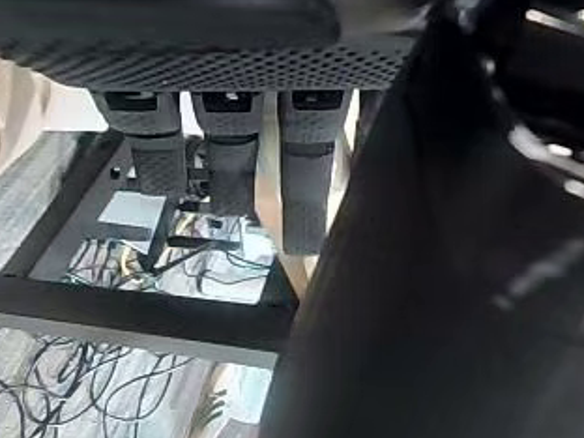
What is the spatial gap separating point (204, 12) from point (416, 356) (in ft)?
0.14

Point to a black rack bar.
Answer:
[14,306]

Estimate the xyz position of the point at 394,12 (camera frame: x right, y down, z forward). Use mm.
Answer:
(11, -23, 60)

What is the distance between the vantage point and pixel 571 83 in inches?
2.00

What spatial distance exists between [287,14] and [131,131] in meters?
0.08

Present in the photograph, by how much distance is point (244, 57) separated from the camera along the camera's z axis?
8.0 centimetres

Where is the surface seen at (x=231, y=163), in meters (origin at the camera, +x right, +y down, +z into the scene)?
(-0.016, -0.015, 0.151)

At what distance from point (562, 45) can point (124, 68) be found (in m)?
0.06

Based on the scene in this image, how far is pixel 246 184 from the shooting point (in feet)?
0.51

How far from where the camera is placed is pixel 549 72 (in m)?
0.05

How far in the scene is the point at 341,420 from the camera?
6.7cm

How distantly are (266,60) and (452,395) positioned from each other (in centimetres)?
5.0

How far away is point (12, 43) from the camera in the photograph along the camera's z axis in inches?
2.59

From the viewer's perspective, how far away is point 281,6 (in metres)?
0.06

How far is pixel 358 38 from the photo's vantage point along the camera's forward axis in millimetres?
72
